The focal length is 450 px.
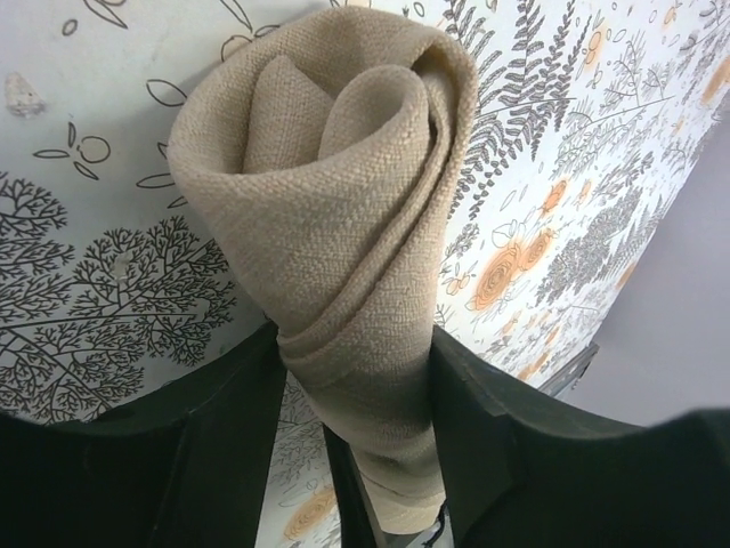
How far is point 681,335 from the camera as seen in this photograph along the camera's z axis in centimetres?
56.5

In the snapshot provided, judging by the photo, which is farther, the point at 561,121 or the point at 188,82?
the point at 561,121

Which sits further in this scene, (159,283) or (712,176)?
(712,176)

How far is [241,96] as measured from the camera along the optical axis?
0.094 metres

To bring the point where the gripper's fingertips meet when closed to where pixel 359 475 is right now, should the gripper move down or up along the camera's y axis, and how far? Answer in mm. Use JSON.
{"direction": "down", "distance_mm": 46}

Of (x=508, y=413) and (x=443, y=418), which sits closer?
(x=508, y=413)

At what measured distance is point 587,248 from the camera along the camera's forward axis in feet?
1.170

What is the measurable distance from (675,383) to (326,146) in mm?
681

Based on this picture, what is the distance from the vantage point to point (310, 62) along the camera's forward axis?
0.096 m

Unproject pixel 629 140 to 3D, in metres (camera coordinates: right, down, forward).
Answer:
(0.180, -0.090, 0.291)

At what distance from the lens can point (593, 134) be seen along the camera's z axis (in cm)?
24.5

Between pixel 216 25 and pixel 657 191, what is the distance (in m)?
0.457

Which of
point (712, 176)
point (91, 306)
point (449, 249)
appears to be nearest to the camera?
point (91, 306)

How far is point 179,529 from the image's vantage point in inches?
2.75

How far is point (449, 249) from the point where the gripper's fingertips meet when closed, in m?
0.076

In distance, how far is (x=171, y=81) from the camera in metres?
0.089

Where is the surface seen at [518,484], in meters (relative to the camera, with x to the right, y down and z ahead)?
(0.024, 0.030, 0.065)

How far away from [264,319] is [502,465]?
91mm

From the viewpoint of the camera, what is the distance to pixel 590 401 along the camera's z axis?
69.7 centimetres

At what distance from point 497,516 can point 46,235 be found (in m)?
0.099

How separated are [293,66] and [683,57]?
0.989 ft

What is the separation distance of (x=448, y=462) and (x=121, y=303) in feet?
0.296

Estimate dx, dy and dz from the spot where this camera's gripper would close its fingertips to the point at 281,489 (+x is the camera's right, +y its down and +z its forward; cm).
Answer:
(-3.5, 8.4, 6.5)

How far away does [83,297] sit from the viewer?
10.0 cm

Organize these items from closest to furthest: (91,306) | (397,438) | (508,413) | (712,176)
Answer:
(508,413) < (91,306) < (397,438) < (712,176)

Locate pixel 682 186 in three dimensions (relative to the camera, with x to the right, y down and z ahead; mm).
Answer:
(377, -105, 510)

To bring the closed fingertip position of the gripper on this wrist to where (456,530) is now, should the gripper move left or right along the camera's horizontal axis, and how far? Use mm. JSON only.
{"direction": "right", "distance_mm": 25}
